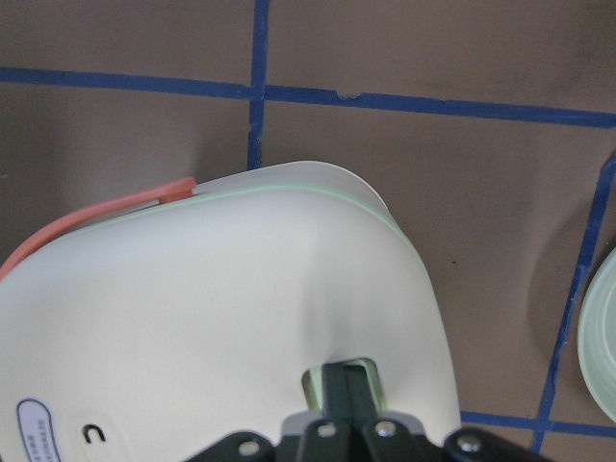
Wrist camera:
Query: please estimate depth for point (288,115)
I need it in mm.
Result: approx. 310 mm
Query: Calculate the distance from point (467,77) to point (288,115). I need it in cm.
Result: approx. 12.2 cm
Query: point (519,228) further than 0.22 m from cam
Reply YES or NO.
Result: YES
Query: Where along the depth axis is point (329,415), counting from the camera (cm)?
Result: approx. 12.3 cm
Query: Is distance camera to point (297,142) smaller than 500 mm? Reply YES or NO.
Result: YES
